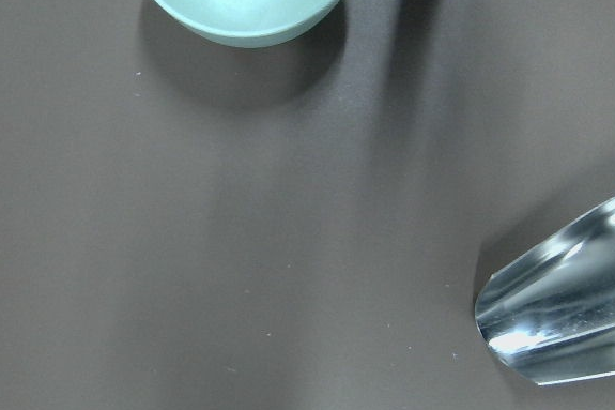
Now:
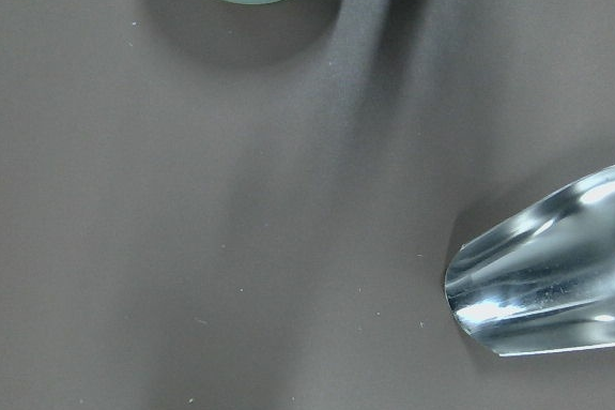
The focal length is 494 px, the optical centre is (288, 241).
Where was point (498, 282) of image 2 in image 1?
[530, 308]
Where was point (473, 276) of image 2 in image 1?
[505, 304]
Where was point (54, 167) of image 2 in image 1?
[70, 223]
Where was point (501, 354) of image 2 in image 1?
[539, 383]
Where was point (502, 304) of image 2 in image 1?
[535, 331]
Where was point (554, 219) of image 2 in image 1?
[584, 242]
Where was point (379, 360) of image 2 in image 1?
[413, 395]
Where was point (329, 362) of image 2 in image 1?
[363, 401]
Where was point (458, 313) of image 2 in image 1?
[491, 342]
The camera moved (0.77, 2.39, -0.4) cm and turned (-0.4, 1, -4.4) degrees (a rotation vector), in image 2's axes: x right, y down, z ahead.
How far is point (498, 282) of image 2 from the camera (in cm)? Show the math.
Match in image 1: (530, 308)
Lens distortion: small
Corrected for the turn = (530, 308) rotated by (0.4, -1, 4.4) degrees = (514, 322)
Disparity in y = 322 - 282 = 40 px
Pixels from centre = 322 - 241 = 81 px
Depth = (focal length * move down - pixels from centre * move ahead) / disparity = (494 * 2.39 - 81 * (-0.4)) / 40 = (1180.66 - (-32.4)) / 40 = 1213.06 / 40 = 30.3 cm
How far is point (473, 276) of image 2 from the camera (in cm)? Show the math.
Match in image 1: (505, 304)
Lens distortion: small
Corrected for the turn = (505, 304) rotated by (0.4, -1, 4.4) degrees = (489, 316)
Disparity in y = 316 - 276 = 40 px
Pixels from centre = 316 - 241 = 75 px
Depth = (focal length * move down - pixels from centre * move ahead) / disparity = (494 * 2.39 - 75 * (-0.4)) / 40 = (1180.66 - (-30)) / 40 = 1210.66 / 40 = 30.3 cm
